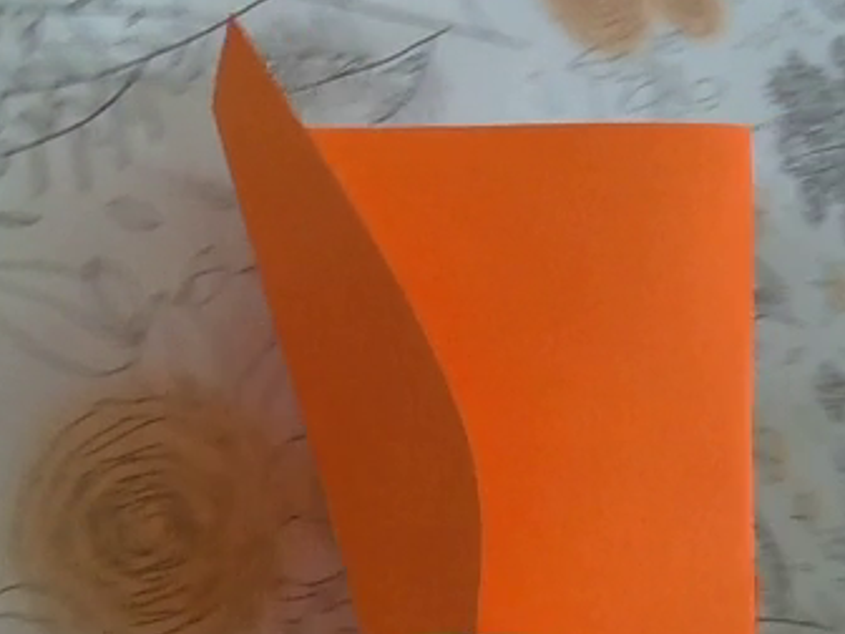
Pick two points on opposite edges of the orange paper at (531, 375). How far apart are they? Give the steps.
Physical span ≈ 6.2 cm
Opposite edges: (294, 377), (749, 374)
Span in pixels = √((749 - 294)² + (377 - 374)²) = 455 px
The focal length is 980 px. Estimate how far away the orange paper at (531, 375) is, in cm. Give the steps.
Depth = focal length · physical span / span in pixels = 980 · 6.2 / 455 = 13.4 cm
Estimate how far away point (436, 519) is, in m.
0.120
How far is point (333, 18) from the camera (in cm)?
18.7
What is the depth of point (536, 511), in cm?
12.3
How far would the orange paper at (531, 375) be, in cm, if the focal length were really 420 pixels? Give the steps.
Depth = focal length · physical span / span in pixels = 420 · 6.2 / 455 = 5.7 cm
